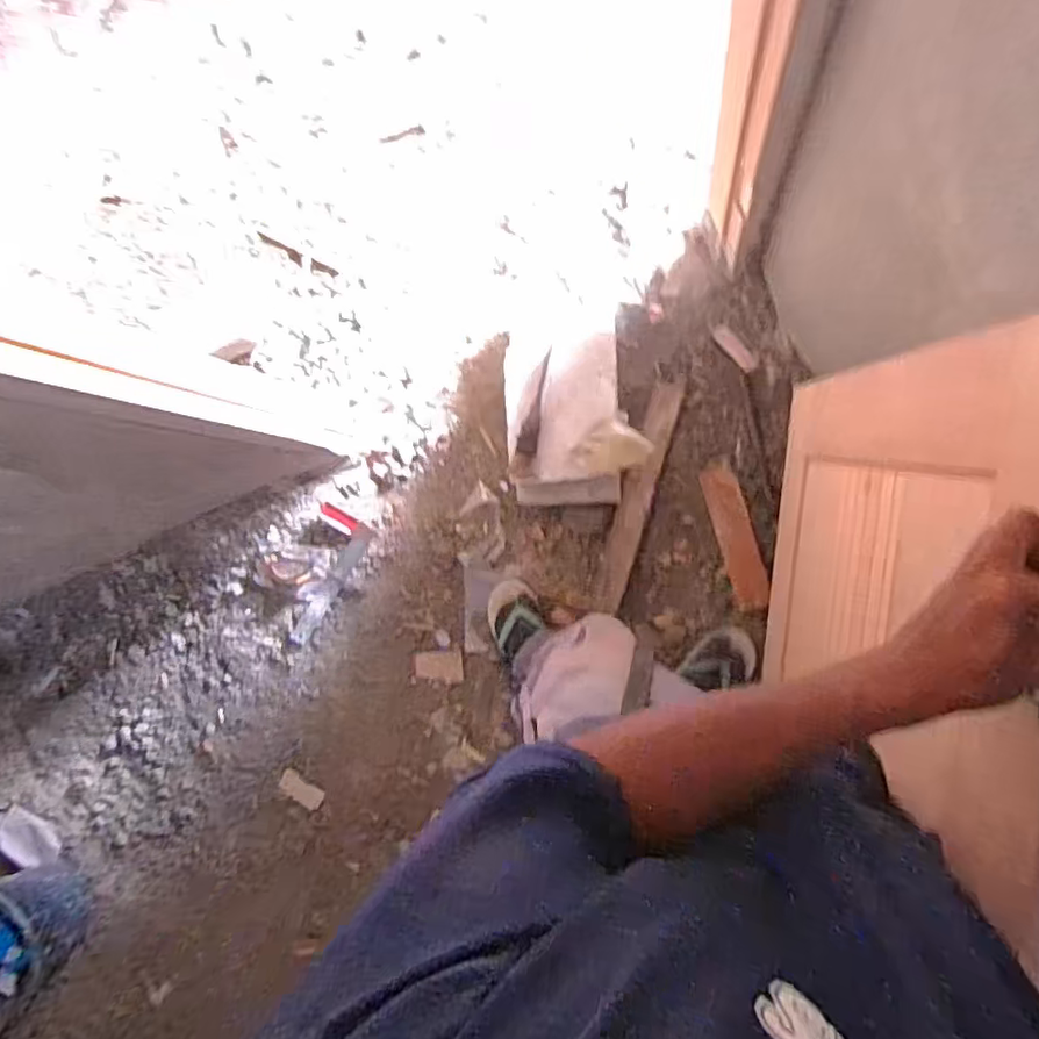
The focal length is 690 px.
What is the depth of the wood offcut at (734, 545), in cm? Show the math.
Edge pixels: (713, 461), (759, 611)
Physical span ~ 31.9 cm
Span in pixels = sqrt((759 - 713)**2 + (611 - 461)**2) = 157 px
Depth = focal length * physical span / span in pixels = 690 * 31.9 / 157 = 140.2 cm
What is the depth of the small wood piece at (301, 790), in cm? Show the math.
Edge pixels: (280, 776), (321, 806)
Physical span ~ 11.8 cm
Span in pixels = sqrt((321 - 280)**2 + (806 - 776)**2) = 51 px
Depth = focal length * physical span / span in pixels = 690 * 11.8 / 51 = 159.6 cm
